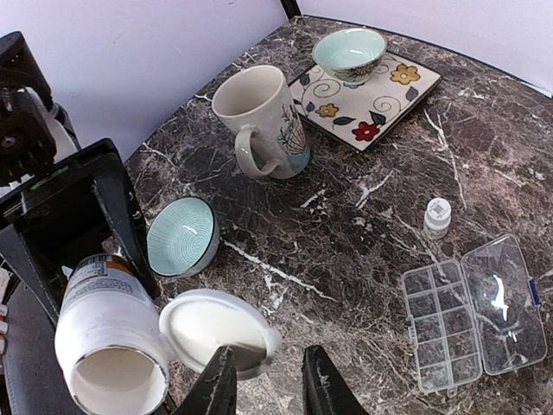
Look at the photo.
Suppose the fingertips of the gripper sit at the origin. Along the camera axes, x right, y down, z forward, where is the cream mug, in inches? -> (-0.3, -5.4, 9.1)
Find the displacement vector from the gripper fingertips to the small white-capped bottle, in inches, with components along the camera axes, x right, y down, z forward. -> (6.6, -2.0, 6.6)
